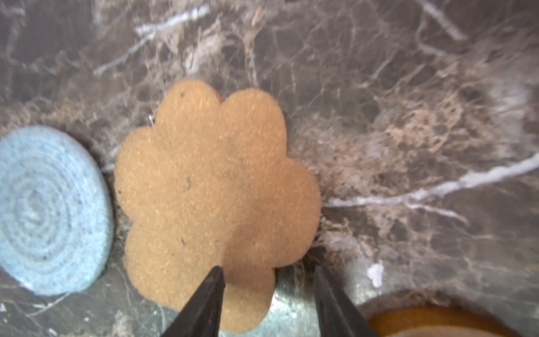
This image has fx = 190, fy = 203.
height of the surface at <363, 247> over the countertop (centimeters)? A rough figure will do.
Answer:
0 cm
